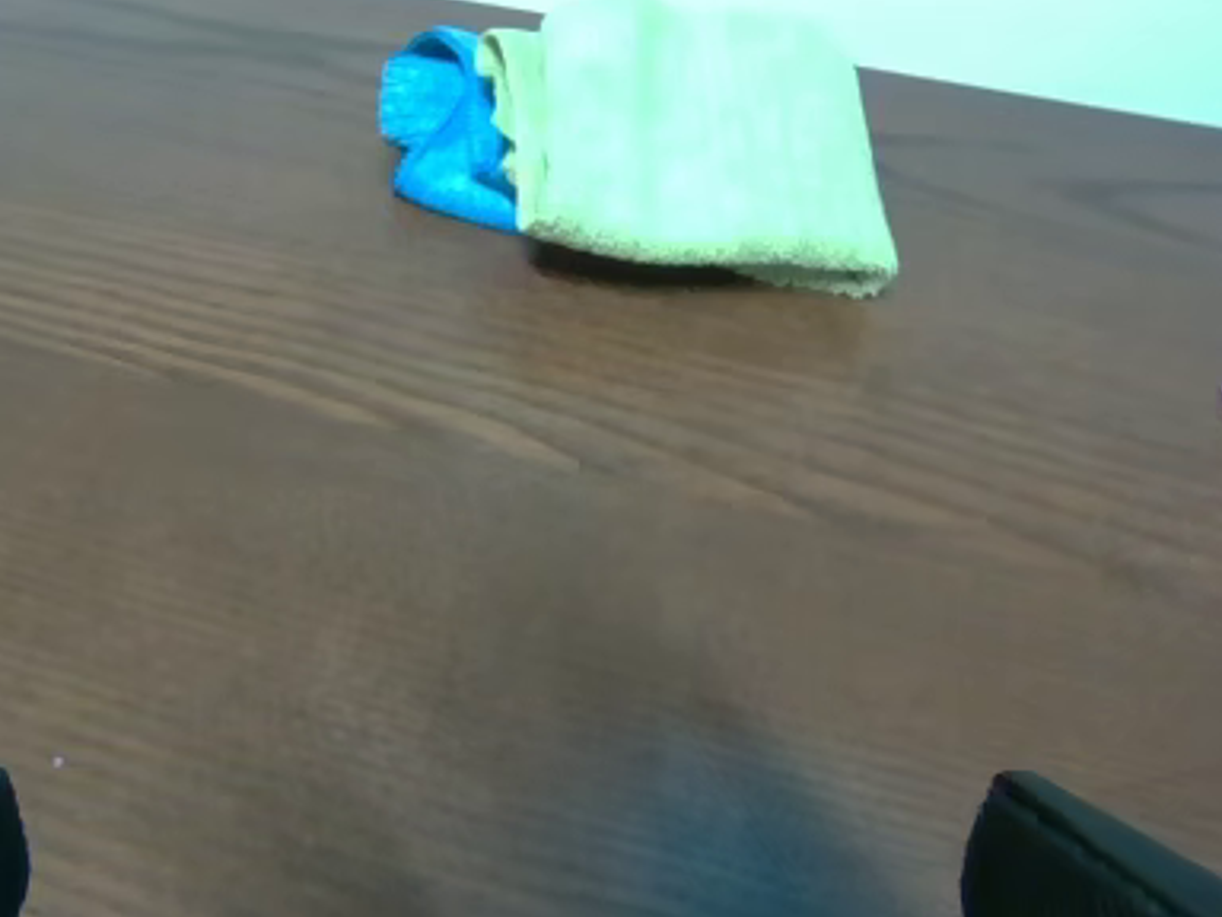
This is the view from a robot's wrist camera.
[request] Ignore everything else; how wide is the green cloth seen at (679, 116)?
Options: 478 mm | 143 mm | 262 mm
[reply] 143 mm
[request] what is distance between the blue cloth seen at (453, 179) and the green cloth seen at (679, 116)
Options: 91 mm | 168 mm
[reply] 91 mm
